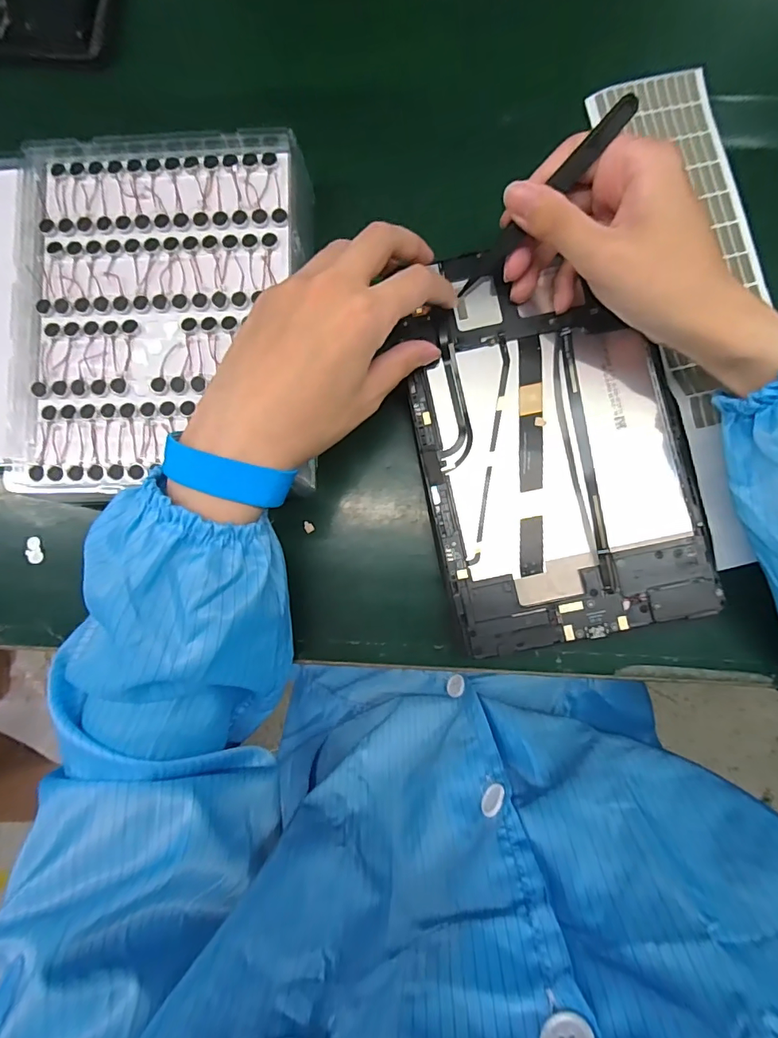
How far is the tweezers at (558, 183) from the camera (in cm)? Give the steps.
Edges: (636, 98), (460, 297)
Real size parallel to the image plane ≈ 14.4 cm
Size in pixels = √((636 - 460)² + (297 - 98)²) = 266 px
Focal length ≈ 460 px
Distance = focal length × real size / size in pixels = 460 × 14.4 / 266 = 24.9 cm
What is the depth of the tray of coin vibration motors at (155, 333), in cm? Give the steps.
Edges: (110, 137), (110, 496)
Real size parallel to the image plane ≈ 22.8 cm
Size in pixels = 496 - 137 = 359 px
Distance = focal length × real size / size in pixels = 460 × 22.8 / 359 = 29.2 cm
